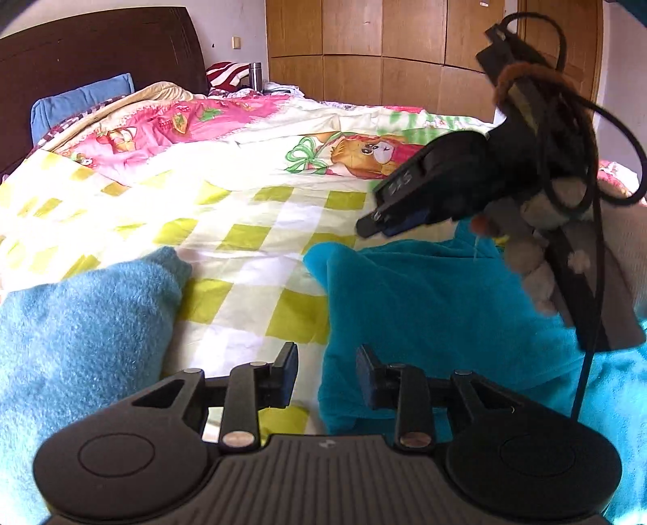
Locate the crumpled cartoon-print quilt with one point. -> [344, 150]
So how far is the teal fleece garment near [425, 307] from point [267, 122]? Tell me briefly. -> Around 0.767 meters.
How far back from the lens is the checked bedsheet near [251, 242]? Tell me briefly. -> Around 0.352 meters.
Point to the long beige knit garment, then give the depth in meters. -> I can't see the long beige knit garment here.
